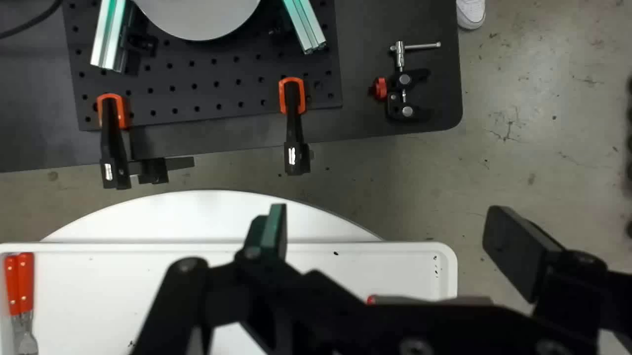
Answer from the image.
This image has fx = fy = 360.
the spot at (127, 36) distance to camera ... 0.426 m
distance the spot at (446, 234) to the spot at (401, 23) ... 1.060 m
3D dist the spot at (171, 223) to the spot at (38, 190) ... 1.139 m
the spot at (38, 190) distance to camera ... 1.330 m
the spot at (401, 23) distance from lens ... 0.411 m
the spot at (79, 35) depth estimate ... 0.441 m
